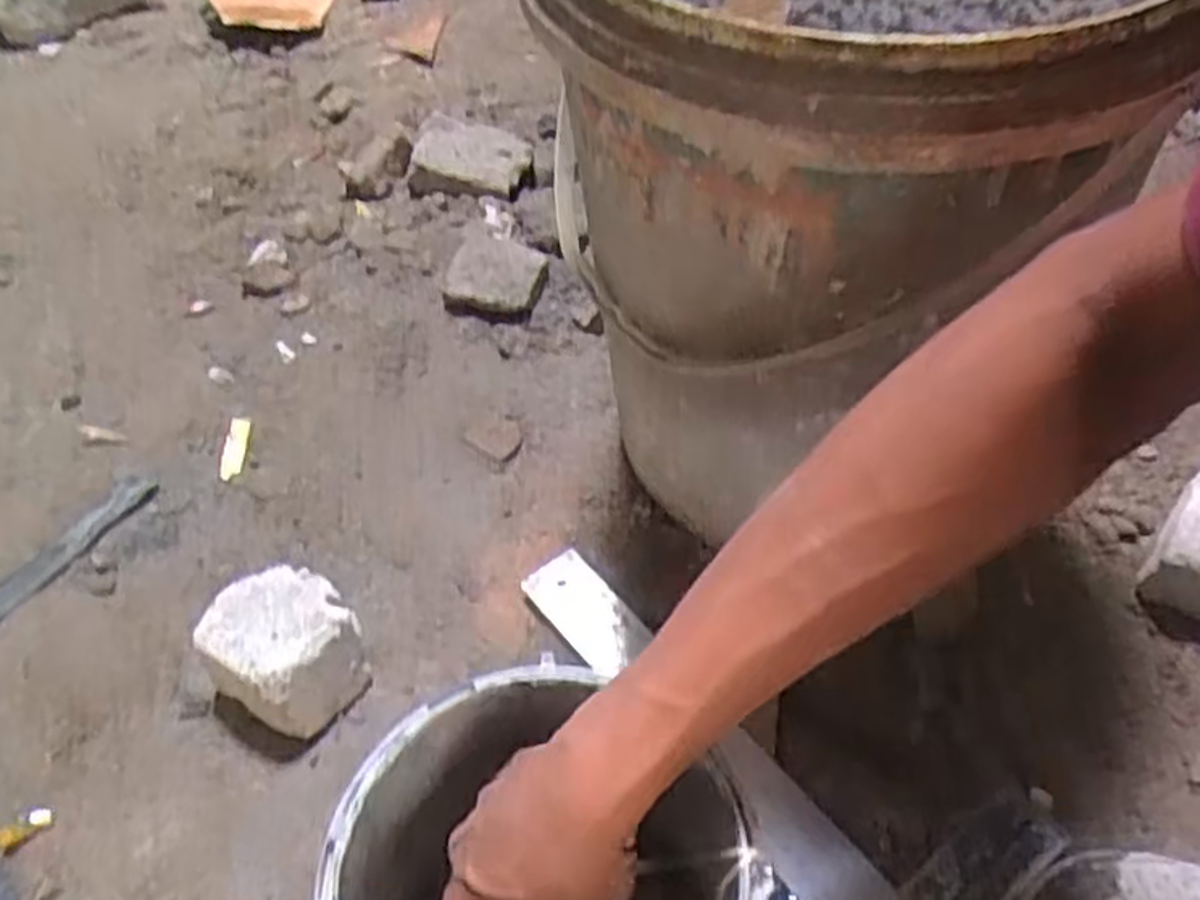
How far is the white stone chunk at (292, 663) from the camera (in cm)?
59.0
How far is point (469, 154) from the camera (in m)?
0.919
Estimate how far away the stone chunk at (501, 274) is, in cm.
84.3
